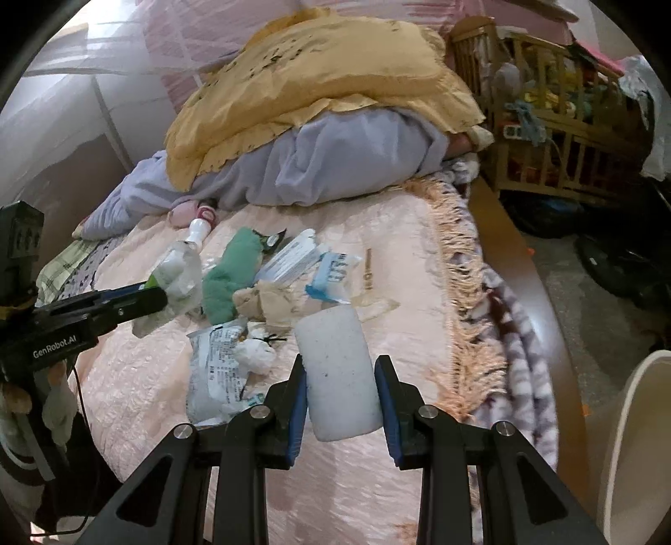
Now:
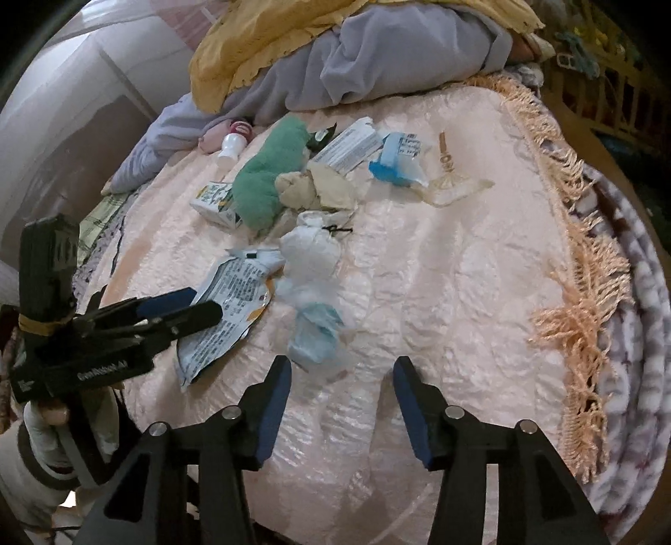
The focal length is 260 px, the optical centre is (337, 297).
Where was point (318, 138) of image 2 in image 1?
[269, 244]
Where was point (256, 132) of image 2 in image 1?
[219, 216]
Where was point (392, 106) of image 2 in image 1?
[334, 214]
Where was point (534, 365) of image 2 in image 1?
hidden
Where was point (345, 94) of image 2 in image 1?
[296, 202]
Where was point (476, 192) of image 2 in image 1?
[385, 312]
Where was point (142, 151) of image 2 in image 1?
[115, 204]
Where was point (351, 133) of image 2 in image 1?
[296, 246]
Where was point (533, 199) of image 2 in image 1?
[430, 316]
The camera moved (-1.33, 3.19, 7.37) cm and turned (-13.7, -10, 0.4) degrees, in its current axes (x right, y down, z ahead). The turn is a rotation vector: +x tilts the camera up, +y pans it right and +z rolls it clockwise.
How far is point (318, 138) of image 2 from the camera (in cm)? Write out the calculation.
In image 1: (269, 244)
Lens distortion: too large to triangulate
Estimated depth ≈ 27.6 cm
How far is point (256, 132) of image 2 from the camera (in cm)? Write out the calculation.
In image 1: (219, 216)
Lens distortion: too large to triangulate
Estimated depth ≈ 42.5 cm
